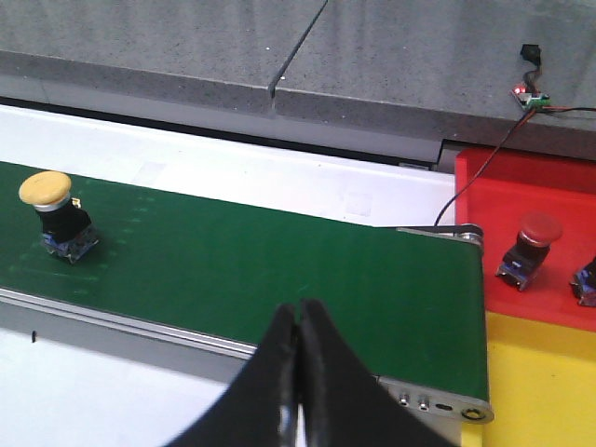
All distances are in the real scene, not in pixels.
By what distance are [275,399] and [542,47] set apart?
742mm

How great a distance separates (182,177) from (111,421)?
31.0cm

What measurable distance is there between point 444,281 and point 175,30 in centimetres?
54.4

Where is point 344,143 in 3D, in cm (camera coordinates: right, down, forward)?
(6.7, -9.4, 62.5)

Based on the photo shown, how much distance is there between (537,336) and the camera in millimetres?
413

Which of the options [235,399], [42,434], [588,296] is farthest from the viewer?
[588,296]

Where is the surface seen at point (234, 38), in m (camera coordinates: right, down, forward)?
(-0.089, -0.254, 0.673)

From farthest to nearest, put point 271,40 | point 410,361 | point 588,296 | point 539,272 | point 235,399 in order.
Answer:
point 271,40 → point 539,272 → point 588,296 → point 410,361 → point 235,399

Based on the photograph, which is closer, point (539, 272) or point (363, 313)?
point (363, 313)

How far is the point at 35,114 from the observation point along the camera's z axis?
0.696m

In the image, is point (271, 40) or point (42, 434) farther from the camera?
point (271, 40)

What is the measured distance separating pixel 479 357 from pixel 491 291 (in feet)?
0.479

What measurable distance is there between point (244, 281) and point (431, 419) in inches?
7.43

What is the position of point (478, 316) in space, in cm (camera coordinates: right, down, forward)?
(14.5, 8.2, 36.5)

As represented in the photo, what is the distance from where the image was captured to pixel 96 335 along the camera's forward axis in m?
0.415

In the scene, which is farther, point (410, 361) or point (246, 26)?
point (246, 26)

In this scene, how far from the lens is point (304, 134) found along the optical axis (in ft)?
2.058

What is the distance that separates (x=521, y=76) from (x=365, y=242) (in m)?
0.356

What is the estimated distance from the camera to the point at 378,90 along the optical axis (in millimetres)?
573

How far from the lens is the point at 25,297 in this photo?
0.379m

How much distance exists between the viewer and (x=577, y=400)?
385 millimetres

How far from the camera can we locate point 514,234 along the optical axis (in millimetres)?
526

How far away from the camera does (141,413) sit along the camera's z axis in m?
0.377
